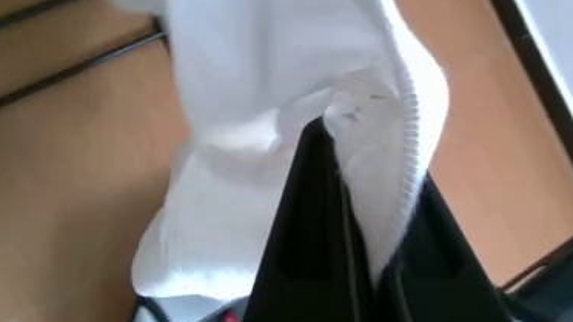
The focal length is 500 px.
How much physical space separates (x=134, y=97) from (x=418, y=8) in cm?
84.9

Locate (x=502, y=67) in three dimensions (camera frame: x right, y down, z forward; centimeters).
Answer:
(67.1, -29.1, 151.5)

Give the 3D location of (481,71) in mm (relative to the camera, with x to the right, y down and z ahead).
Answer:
(593, -272, 1492)

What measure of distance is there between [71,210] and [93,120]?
21.8 cm

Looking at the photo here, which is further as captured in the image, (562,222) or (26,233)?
(562,222)

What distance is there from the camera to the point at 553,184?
149.3 centimetres

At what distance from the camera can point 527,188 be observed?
4.806ft

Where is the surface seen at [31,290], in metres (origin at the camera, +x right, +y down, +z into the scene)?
(-0.567, 0.288, 1.151)

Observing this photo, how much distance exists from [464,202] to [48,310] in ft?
3.570

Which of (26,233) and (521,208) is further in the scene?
(521,208)

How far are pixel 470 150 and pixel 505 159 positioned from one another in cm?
12.4

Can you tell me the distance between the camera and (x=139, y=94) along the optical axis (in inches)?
50.12

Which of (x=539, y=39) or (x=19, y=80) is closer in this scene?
(x=19, y=80)

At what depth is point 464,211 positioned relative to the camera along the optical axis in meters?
1.404

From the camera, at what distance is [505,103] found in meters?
1.493

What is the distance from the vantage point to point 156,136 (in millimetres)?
1269

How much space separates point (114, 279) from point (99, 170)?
26.1cm

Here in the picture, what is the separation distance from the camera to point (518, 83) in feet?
4.976

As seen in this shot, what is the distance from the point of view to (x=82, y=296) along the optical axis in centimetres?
117.5

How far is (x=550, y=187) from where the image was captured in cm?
148.8

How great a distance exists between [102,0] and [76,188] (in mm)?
471
